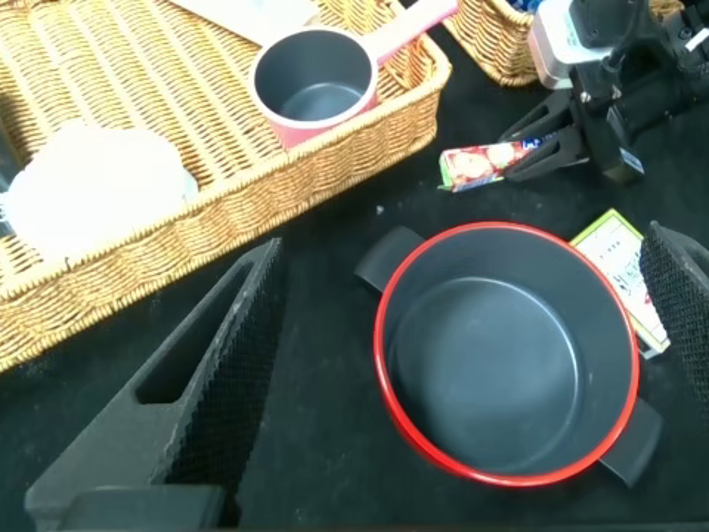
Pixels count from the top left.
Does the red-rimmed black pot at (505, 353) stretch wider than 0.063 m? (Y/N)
Y.
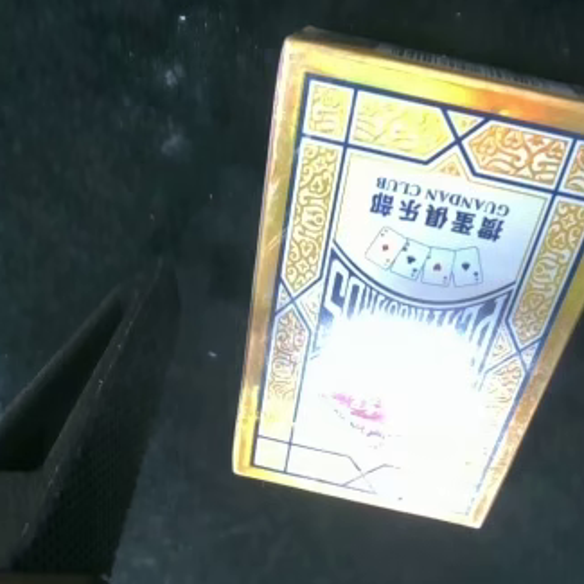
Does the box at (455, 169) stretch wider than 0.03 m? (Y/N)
Y.
